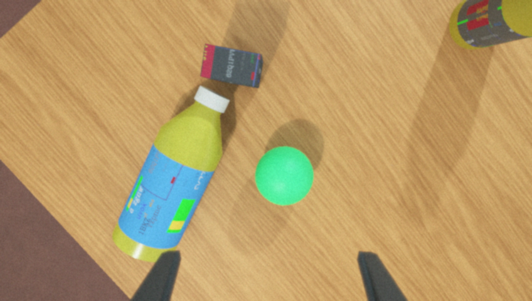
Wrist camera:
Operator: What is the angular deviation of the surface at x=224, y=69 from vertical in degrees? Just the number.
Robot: 90
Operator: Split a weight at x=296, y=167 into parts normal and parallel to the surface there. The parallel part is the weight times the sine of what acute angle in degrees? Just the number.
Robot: 37
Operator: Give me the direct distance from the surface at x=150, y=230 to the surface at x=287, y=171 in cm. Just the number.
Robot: 13
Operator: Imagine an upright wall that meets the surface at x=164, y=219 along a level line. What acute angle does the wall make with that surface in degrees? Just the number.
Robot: 68
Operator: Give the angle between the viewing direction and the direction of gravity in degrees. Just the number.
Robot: 9
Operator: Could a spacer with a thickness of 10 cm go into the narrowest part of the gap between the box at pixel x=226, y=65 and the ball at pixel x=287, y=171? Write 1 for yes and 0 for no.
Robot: 0
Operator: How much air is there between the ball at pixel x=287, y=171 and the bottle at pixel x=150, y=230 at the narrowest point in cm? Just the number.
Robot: 3
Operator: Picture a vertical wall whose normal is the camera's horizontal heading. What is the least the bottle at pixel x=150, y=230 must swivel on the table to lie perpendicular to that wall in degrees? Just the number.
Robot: 24
